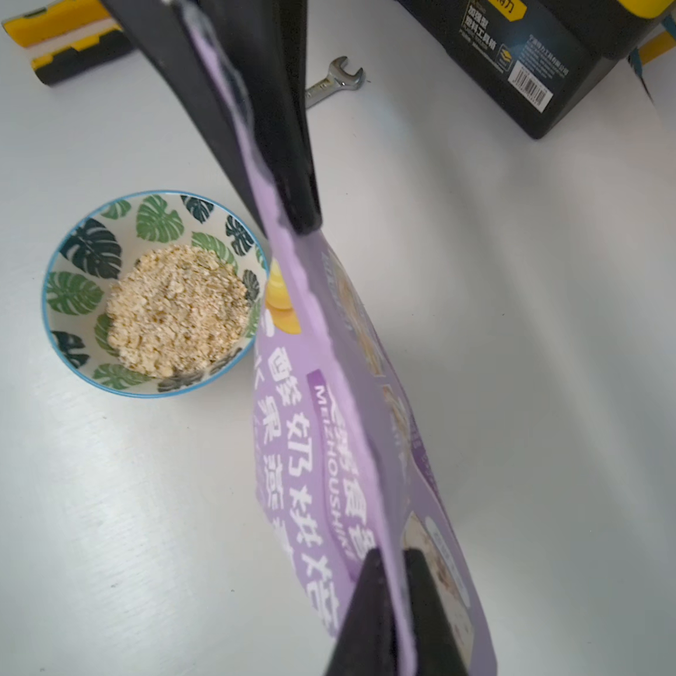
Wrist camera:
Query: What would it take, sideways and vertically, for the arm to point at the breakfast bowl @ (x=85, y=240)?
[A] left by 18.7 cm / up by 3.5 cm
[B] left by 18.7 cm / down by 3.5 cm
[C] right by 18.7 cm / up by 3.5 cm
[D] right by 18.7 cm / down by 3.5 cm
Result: [A]
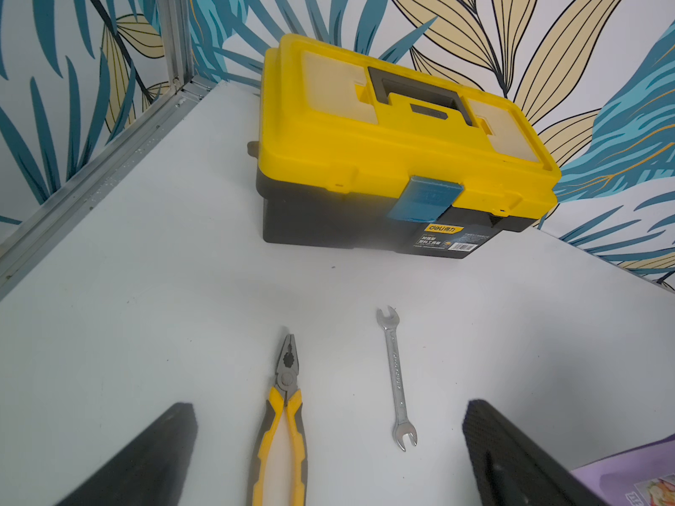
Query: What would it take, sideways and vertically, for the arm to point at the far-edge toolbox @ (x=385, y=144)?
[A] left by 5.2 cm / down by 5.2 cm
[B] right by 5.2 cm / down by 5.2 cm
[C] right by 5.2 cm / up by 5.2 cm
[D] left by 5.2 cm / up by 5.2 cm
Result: [C]
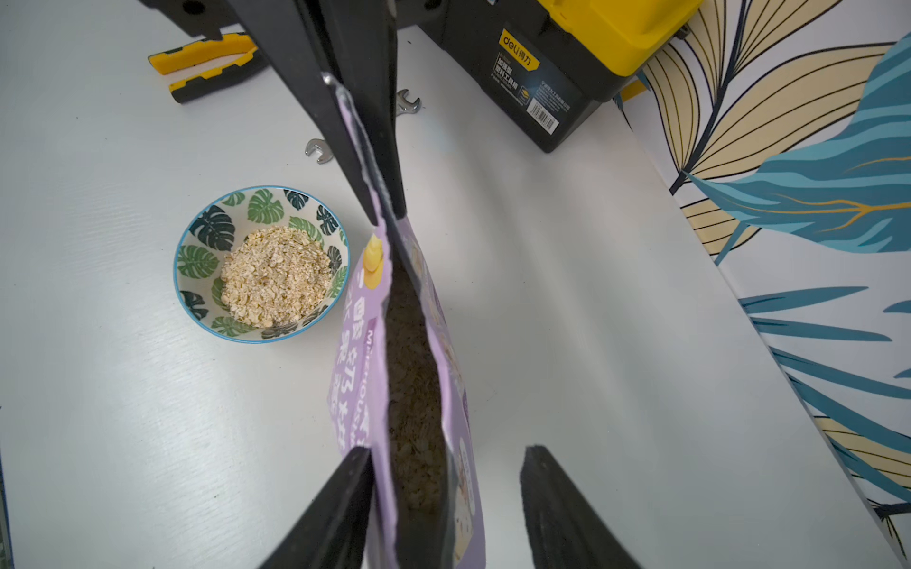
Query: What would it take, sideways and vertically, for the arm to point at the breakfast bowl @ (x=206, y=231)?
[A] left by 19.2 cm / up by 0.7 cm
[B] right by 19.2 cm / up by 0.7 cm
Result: [A]
